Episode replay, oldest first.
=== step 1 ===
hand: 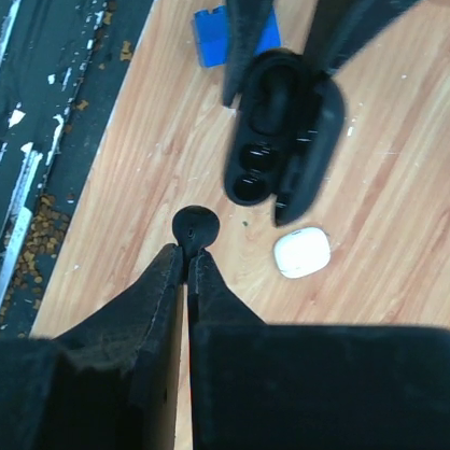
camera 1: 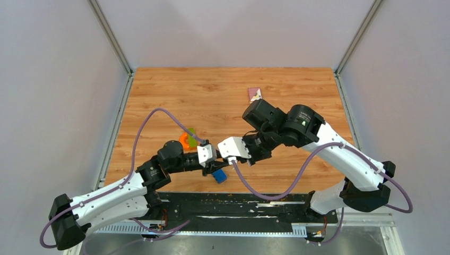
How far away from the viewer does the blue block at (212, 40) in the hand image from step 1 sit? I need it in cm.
36.4
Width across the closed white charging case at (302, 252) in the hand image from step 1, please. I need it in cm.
5.7
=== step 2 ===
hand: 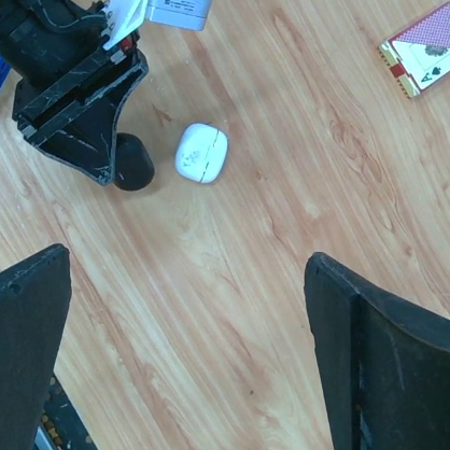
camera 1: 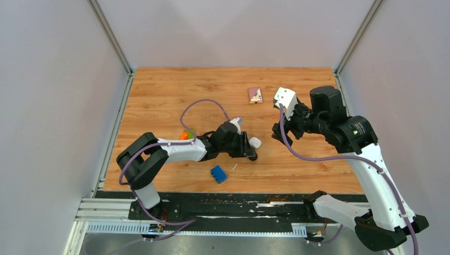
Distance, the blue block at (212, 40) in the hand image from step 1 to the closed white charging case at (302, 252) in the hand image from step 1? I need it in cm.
21.3
